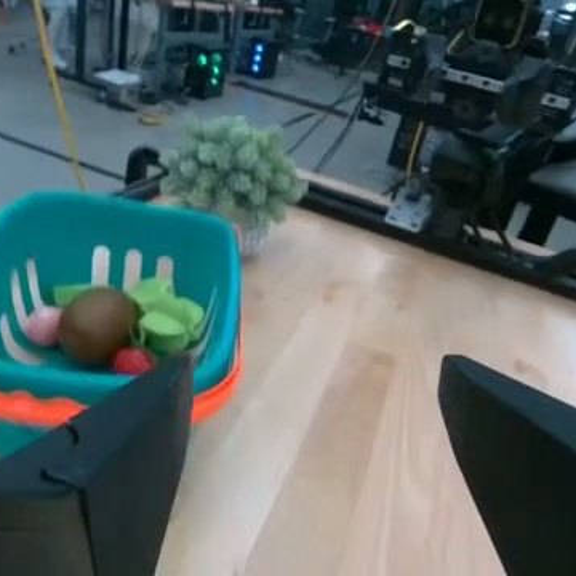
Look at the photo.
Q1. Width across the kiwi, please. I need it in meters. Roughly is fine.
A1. 0.06

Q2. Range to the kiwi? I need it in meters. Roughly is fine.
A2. 0.36

